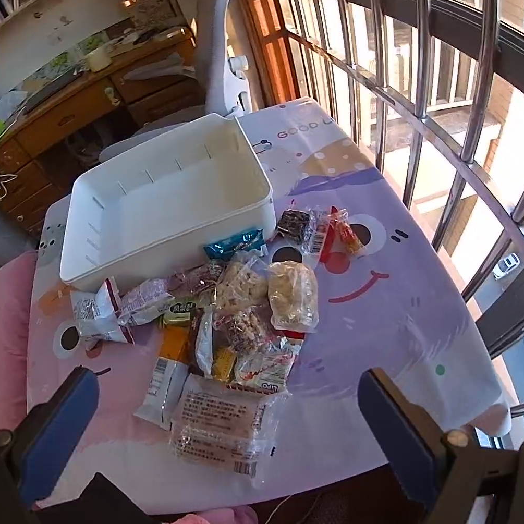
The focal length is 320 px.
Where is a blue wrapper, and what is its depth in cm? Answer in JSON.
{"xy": [251, 240], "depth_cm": 39.8}
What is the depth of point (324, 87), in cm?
77.2
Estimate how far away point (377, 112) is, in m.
0.527
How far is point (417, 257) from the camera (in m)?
0.360
